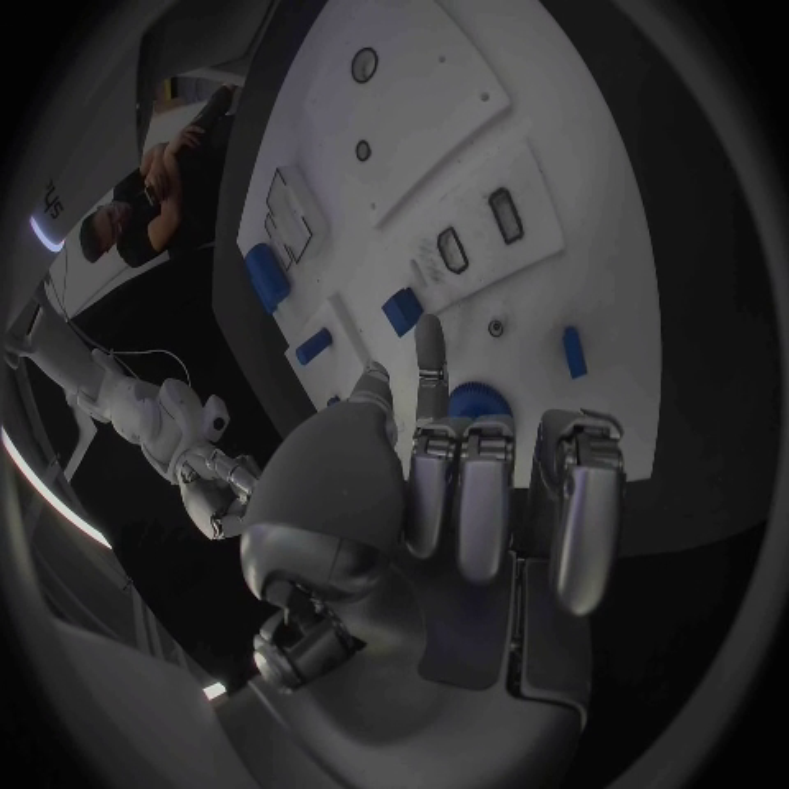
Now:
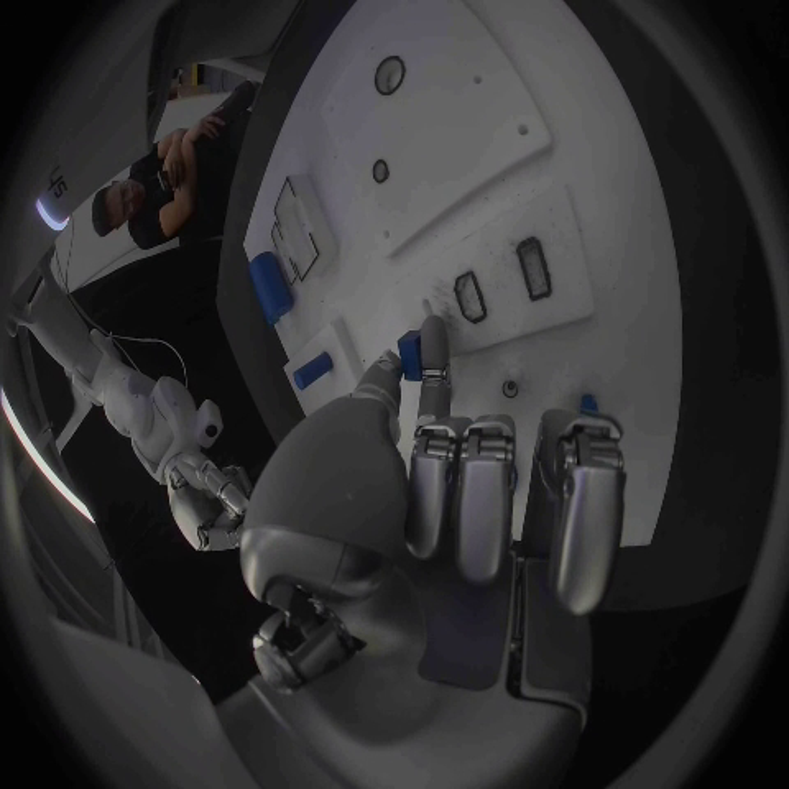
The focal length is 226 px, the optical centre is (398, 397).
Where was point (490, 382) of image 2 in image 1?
[477, 324]
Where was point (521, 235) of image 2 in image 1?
[492, 188]
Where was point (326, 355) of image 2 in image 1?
[325, 331]
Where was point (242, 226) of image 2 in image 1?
[234, 224]
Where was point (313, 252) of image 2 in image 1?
[306, 234]
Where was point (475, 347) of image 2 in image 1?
[461, 296]
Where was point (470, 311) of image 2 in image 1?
[454, 263]
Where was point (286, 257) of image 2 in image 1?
[281, 244]
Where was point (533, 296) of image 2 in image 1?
[508, 240]
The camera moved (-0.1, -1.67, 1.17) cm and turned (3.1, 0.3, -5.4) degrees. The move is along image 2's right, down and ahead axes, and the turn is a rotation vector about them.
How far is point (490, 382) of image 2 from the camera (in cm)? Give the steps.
Match in image 1: (477, 324)
Lens distortion: too large to triangulate
Depth by eye ~ 13.4 cm
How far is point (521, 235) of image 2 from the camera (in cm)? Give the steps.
Match in image 1: (492, 188)
Lens distortion: too large to triangulate
Depth by eye ~ 8.3 cm
